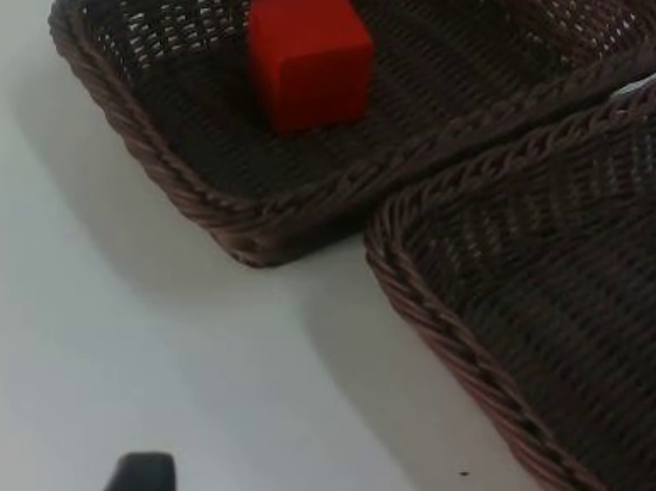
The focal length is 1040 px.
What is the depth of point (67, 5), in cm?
52.1
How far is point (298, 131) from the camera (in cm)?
53.8
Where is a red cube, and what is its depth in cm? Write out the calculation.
Location: (310, 43)
Endpoints: (253, 69), (373, 48)
Apparent size = √((373 - 253)² + (69 - 48)²) = 122 px
Real size ≈ 6.2 cm
Distance from the camera = focal length · real size / apparent size = 1040 · 6.2 / 122 = 52.9 cm
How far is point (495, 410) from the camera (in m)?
0.384
